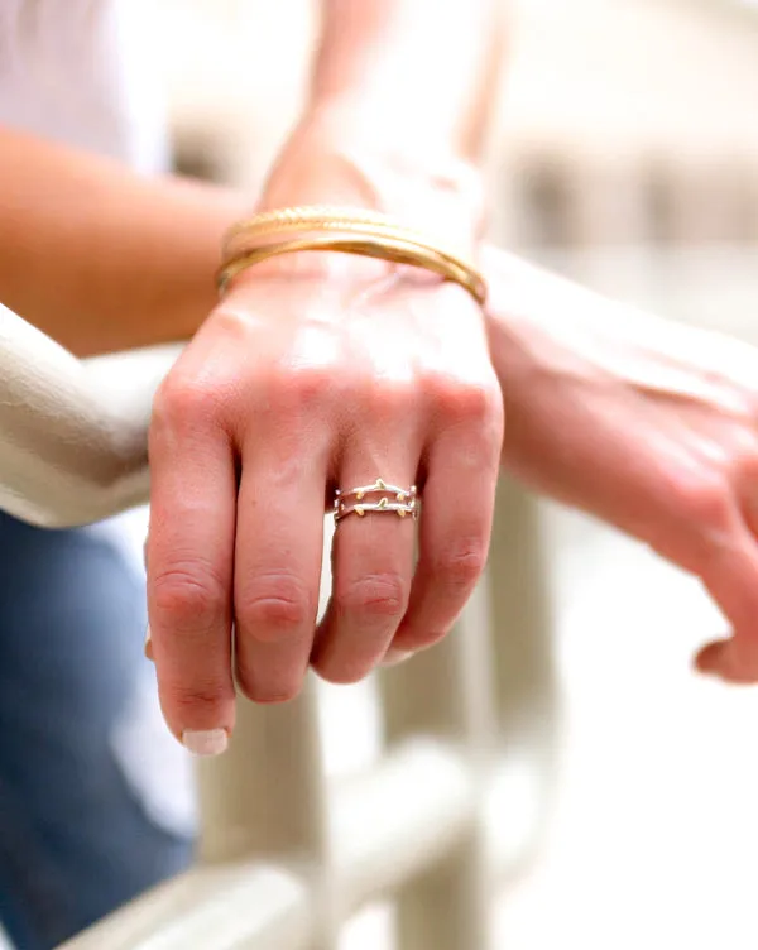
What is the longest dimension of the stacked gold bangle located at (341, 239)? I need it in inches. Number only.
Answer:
2.6
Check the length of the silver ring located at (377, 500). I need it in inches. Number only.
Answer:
0.7
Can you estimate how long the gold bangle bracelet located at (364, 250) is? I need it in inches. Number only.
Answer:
2.5
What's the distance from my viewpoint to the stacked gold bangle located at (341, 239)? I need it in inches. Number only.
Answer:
16.6
